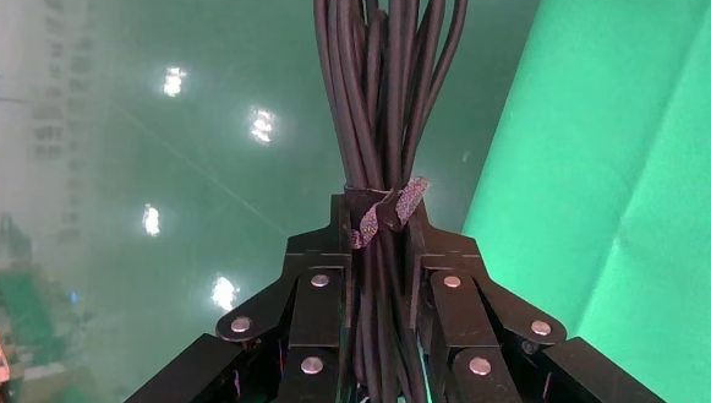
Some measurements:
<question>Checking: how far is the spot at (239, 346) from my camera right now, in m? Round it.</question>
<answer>The camera is 0.10 meters from the spot at (239, 346).</answer>
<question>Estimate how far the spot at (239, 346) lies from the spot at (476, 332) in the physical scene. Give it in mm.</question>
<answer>Approximately 46 millimeters.</answer>
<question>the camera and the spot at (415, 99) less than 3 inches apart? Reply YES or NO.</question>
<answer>NO</answer>
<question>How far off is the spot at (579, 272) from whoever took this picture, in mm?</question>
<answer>392 millimeters from the camera.</answer>
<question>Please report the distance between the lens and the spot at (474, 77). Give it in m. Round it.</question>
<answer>That's 0.44 meters.</answer>
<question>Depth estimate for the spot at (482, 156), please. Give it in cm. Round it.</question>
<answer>44 centimeters.</answer>
